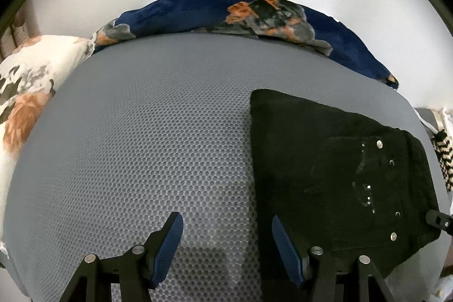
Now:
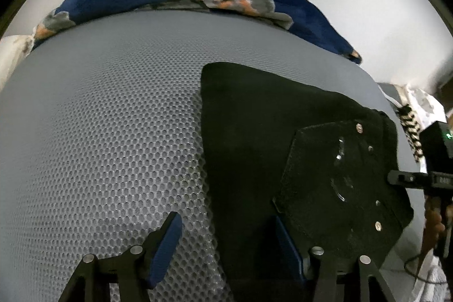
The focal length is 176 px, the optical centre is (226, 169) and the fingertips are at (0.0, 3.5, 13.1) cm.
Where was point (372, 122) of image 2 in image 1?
[392, 140]
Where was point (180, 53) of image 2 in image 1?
[231, 77]
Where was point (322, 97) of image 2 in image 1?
[346, 116]
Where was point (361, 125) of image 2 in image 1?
[382, 142]
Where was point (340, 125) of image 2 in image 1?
[362, 140]
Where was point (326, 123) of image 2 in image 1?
[349, 137]
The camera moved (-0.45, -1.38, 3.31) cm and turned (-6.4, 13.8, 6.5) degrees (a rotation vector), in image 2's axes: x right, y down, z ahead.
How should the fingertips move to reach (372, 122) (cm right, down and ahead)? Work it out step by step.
In image 1: (392, 140)
Lens distortion: too large to triangulate
Depth by eye ≈ 13.7 cm
Right of the camera ≈ 15.9 cm
Down from the camera ≈ -5.1 cm
Offset = (right, down, depth) - fingertips = (15.9, -5.1, 13.7) - (0.0, 3.5, 13.1) = (15.9, -8.6, 0.6) cm
Would closing now pinch that exact spot? no
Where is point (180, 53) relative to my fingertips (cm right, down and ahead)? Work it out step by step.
In image 1: (231, 77)
Lens distortion: too large to triangulate
Depth by eye ≈ 18.8 cm
Right of the camera ≈ -6.1 cm
Down from the camera ≈ -15.1 cm
Offset = (right, down, depth) - fingertips = (-6.1, -15.1, 18.8) - (0.0, 3.5, 13.1) = (-6.1, -18.6, 5.7) cm
Would closing now pinch that exact spot? no
